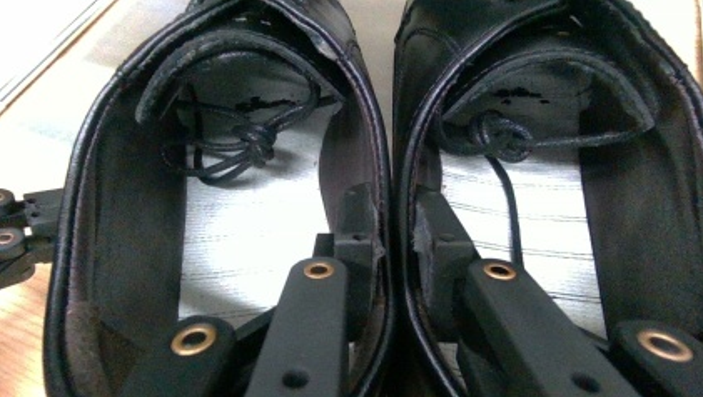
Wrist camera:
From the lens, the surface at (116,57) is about 11.7 in away.
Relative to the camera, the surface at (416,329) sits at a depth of 3.2 in.
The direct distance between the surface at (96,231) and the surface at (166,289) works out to 2.6 in.
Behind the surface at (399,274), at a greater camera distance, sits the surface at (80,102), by 7.3 in.
